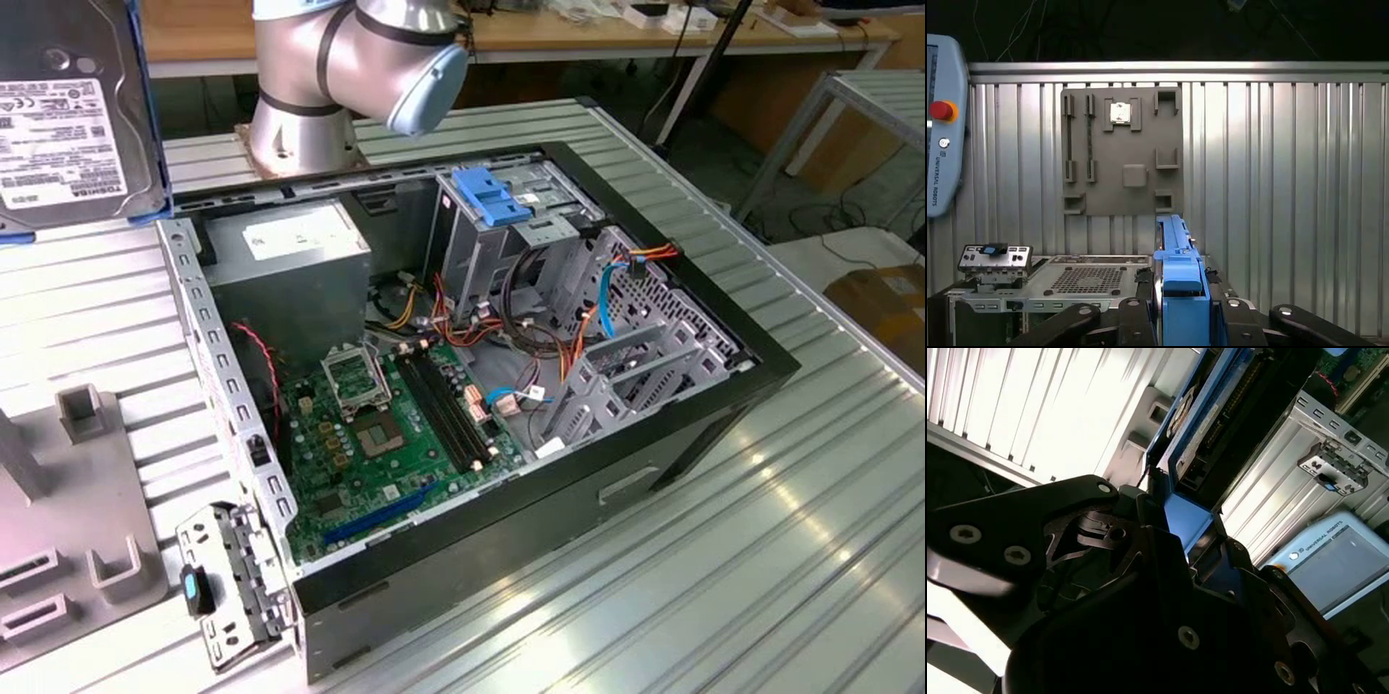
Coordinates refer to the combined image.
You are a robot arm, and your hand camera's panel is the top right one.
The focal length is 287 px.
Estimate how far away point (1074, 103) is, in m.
0.481
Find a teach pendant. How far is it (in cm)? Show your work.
Position in the image: (942, 122)
Endpoints: (947, 35), (947, 209)
Span in pixels = 209 - 35 = 174 px
Real span ~ 28.0 cm
Depth = focal length * real span / span in pixels = 287 * 28.0 / 174 = 46.2 cm
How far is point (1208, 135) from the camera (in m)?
0.494
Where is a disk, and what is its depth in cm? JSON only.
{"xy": [1181, 288], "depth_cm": 12.4}
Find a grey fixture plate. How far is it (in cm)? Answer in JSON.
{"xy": [1123, 151], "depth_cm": 48.6}
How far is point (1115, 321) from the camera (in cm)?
10.4
